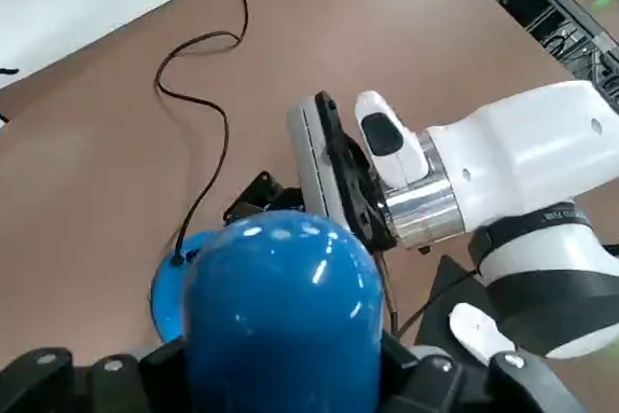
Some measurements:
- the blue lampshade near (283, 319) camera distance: 10.6 cm
